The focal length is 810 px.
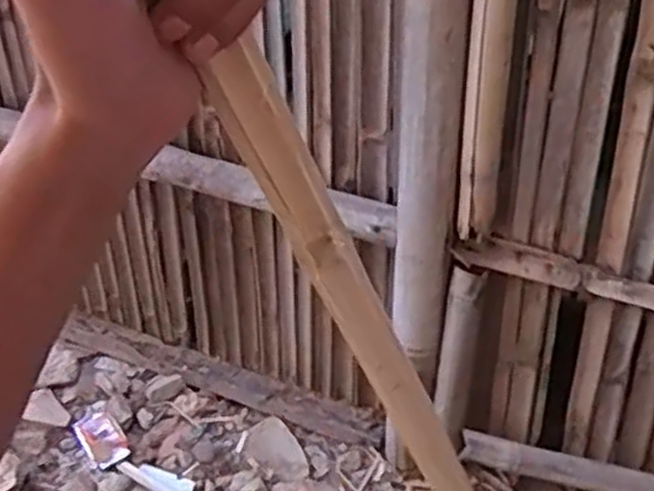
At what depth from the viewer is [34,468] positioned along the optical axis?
1.40m

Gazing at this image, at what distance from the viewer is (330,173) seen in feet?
3.93

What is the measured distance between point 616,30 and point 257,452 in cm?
90.3

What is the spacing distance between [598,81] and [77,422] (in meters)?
1.05

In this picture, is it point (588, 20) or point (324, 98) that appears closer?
point (588, 20)

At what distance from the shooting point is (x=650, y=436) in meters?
1.21

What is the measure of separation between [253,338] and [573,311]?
60.0 centimetres

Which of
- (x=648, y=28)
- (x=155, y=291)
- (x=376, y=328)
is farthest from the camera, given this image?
(x=155, y=291)

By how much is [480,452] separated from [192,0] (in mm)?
1100

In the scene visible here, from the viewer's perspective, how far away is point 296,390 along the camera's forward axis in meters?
1.48

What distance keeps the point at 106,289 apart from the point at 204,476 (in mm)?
441

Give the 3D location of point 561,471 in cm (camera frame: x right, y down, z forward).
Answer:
(35.8, 34.6, 124.3)

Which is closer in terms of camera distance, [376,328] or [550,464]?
[376,328]

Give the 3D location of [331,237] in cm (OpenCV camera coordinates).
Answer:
(0.2, -0.4, 39.8)

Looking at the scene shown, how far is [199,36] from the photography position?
11.54 inches

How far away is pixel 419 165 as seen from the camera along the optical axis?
3.519 ft

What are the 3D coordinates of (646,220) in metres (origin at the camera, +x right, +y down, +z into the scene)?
(0.411, -0.032, 1.046)

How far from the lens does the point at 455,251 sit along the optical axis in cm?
112.2

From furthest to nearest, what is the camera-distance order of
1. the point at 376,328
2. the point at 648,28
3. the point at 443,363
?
1. the point at 443,363
2. the point at 648,28
3. the point at 376,328

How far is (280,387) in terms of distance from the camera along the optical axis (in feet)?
4.89

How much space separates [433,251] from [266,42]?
374 mm

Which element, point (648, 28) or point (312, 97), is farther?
point (312, 97)

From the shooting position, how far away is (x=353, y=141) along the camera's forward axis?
1163 millimetres
